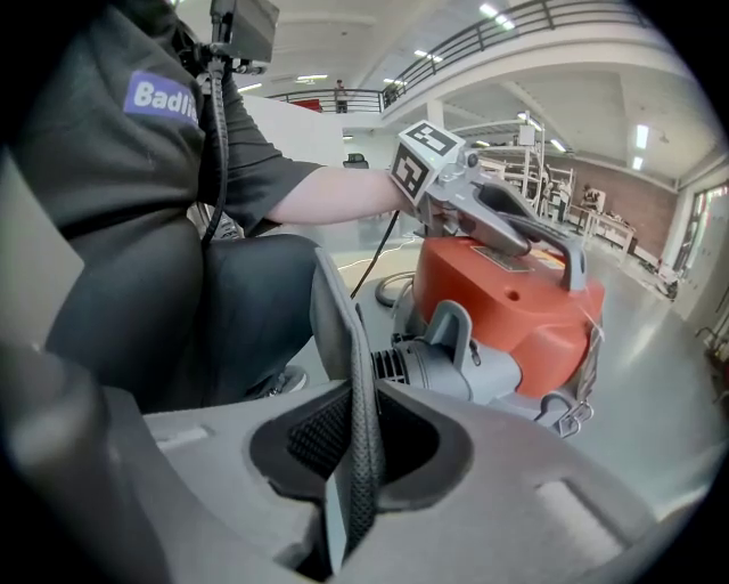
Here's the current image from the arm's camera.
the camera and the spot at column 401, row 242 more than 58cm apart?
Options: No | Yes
Yes
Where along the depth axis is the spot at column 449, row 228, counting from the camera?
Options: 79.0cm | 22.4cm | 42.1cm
22.4cm
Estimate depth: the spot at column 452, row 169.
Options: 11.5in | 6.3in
6.3in
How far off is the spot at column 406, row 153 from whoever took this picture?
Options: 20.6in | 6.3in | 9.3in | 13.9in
6.3in
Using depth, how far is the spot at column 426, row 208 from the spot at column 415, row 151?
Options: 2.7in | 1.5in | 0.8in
2.7in
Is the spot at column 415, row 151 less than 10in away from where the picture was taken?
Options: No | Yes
Yes
